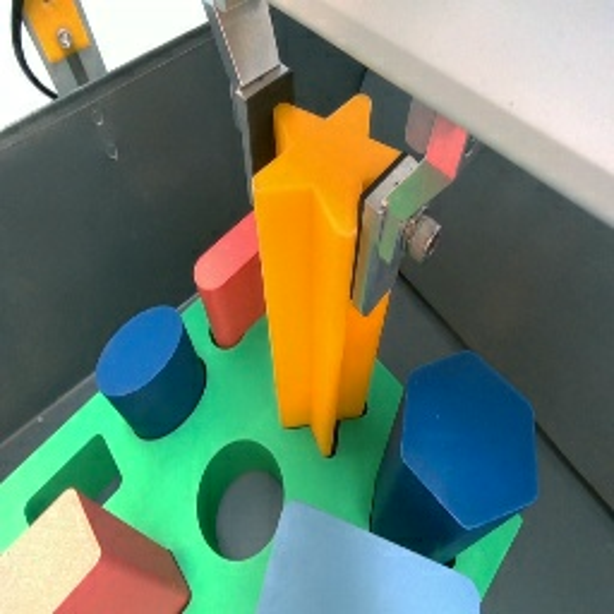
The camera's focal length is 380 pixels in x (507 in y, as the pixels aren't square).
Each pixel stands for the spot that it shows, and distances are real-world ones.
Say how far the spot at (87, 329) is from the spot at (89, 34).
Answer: 17.2 centimeters
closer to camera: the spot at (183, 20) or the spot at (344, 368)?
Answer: the spot at (344, 368)
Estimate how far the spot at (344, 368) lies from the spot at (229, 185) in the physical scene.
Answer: 19.8 centimeters
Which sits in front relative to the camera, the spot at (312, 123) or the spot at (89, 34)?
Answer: the spot at (312, 123)
